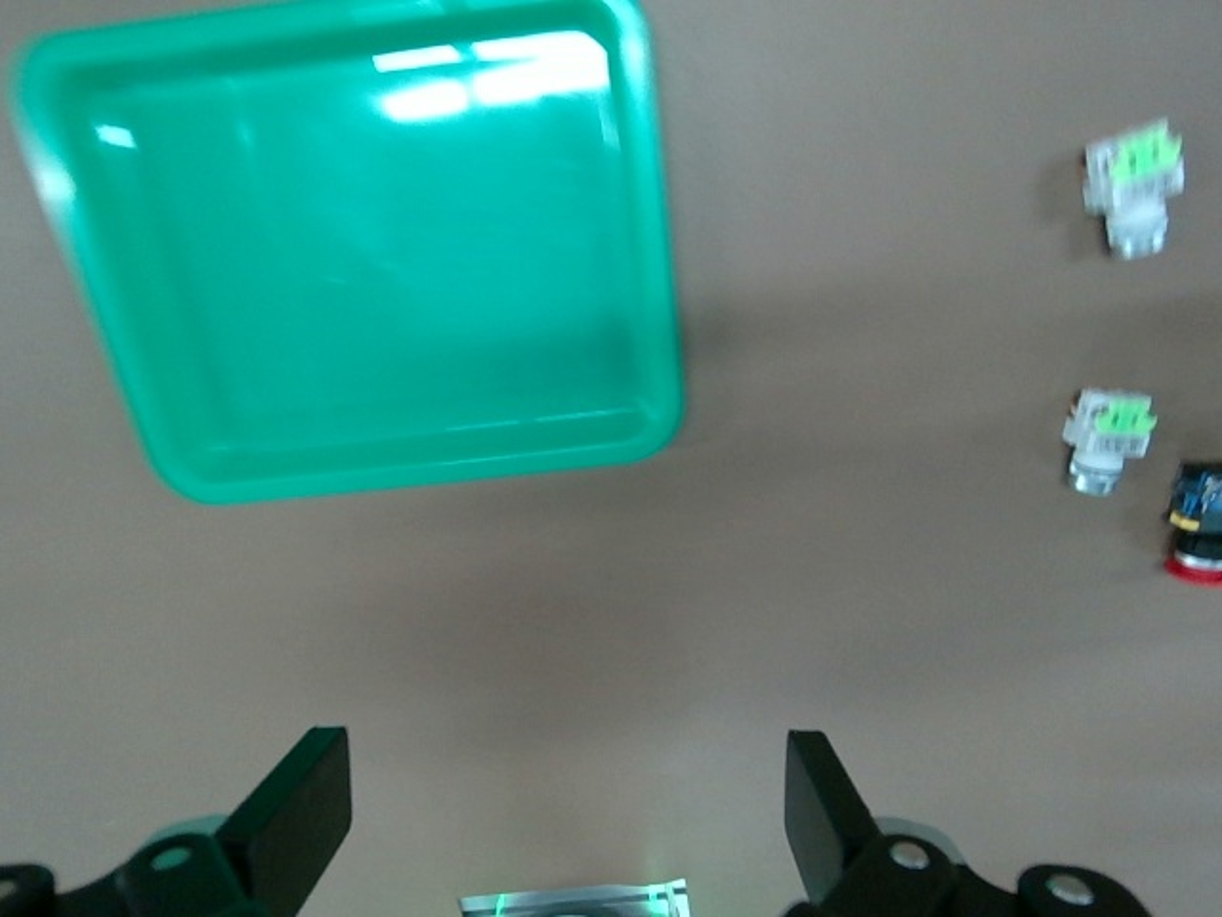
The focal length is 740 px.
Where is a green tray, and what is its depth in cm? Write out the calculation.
Location: (363, 228)
Edge pixels: (78, 270), (665, 212)
Span in the image = √((665 - 78)² + (270 - 212)²) = 590 px
Actual span ≈ 33.3 cm
Distance from the camera = focal length × actual span / span in the image = 740 × 33.3 / 590 = 41.8 cm
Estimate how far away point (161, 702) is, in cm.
56.9
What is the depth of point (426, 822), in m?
0.612
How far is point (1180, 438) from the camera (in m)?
0.478
